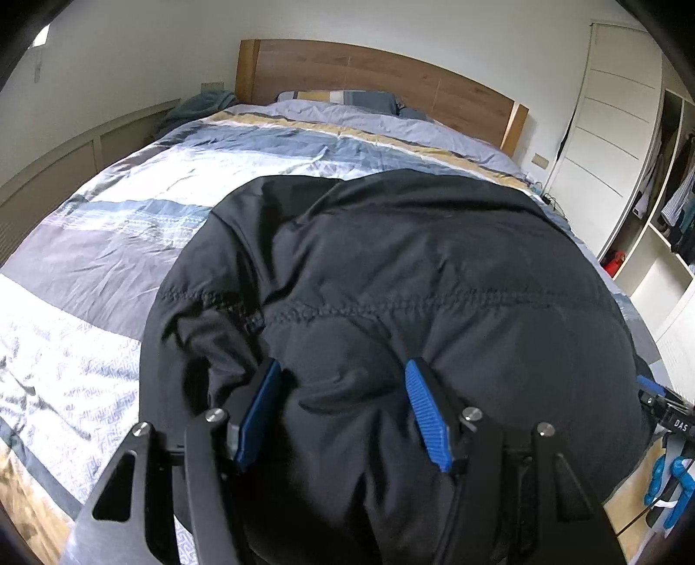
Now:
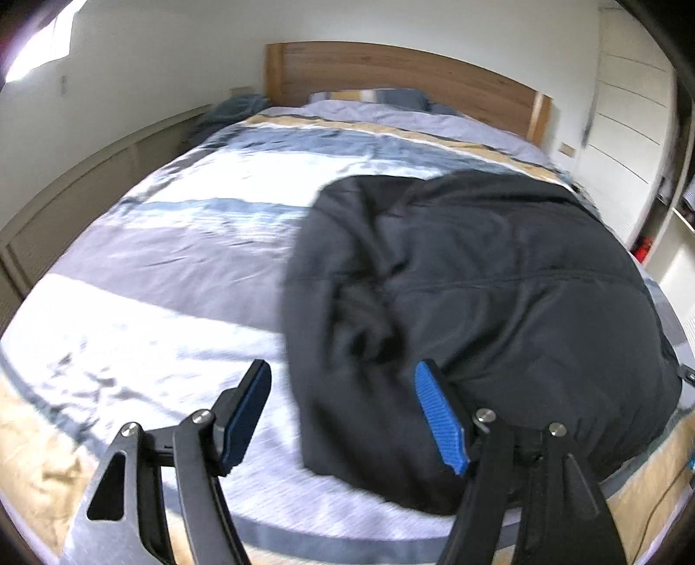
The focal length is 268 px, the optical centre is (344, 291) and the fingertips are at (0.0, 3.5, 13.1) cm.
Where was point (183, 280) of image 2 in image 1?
[99, 290]
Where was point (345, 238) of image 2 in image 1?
[230, 251]
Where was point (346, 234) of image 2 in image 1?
[232, 247]
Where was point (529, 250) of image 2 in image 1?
[453, 267]
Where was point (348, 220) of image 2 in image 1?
[240, 229]
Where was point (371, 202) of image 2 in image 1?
[275, 208]
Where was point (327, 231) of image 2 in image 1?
[214, 242]
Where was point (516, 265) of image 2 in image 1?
[431, 287]
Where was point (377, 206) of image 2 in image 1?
[283, 213]
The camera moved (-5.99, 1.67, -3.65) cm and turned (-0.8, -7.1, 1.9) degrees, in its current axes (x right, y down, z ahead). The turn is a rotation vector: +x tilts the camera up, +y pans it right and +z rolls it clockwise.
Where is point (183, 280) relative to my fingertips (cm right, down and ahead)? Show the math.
In image 1: (99, 290)
Lens distortion: too large to triangulate
Estimated depth ≈ 28.2 cm
Right of the camera ≈ -19.3 cm
Down from the camera ≈ -1.3 cm
Offset = (right, down, depth) − fingertips = (-19.3, -1.3, 28.2) − (0.0, 3.5, 13.1) = (-19.3, -4.8, 15.1) cm
Is that point where the fingertips would close? no
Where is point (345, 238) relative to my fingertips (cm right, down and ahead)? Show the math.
In image 1: (230, 251)
Lens distortion: too large to triangulate
Estimated depth ≈ 20.7 cm
Right of the camera ≈ 0.2 cm
Down from the camera ≈ -4.2 cm
Offset = (right, down, depth) − fingertips = (0.2, -4.2, 20.7) − (0.0, 3.5, 13.1) = (0.2, -7.7, 7.6) cm
Is that point where the fingertips would close? no
